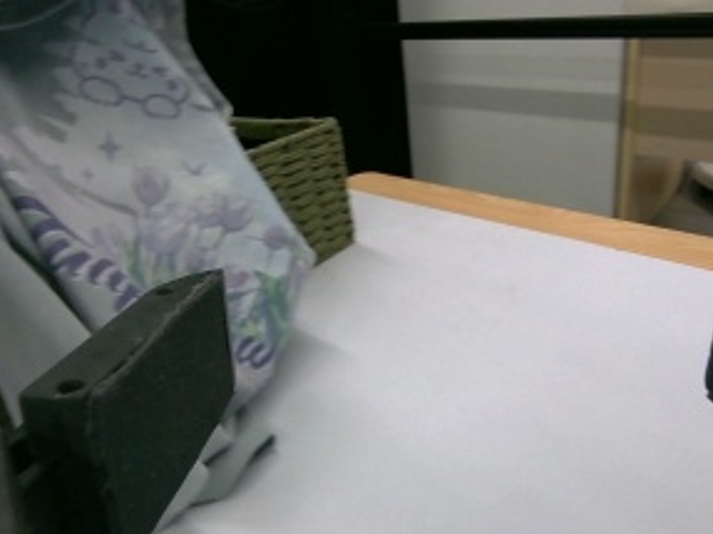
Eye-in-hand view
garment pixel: [105, 209]
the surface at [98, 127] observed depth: 13 inches
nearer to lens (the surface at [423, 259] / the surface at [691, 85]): the surface at [423, 259]
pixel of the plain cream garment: no plain cream garment in this image
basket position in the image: [291, 177]
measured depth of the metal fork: metal fork not found
